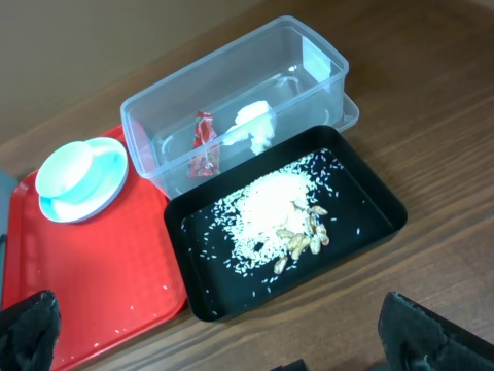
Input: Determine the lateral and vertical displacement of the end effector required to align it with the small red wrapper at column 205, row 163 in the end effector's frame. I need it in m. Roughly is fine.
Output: Move 0.02 m to the left and 0.09 m down.
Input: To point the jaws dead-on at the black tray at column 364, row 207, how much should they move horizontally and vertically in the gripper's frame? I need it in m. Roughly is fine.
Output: To line the gripper up with the black tray at column 364, row 207 in its own frame, it should move 0.18 m to the right and 0.13 m down.
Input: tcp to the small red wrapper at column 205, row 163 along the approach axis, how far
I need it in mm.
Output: Roughly 358 mm.
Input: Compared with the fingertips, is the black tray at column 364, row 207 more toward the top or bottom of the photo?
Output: The black tray at column 364, row 207 is nearer the top of the photo than the fingertips.
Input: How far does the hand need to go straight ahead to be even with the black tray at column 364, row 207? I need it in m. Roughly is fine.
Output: The black tray at column 364, row 207 is 0.30 m ahead.
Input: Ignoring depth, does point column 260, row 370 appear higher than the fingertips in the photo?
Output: No.
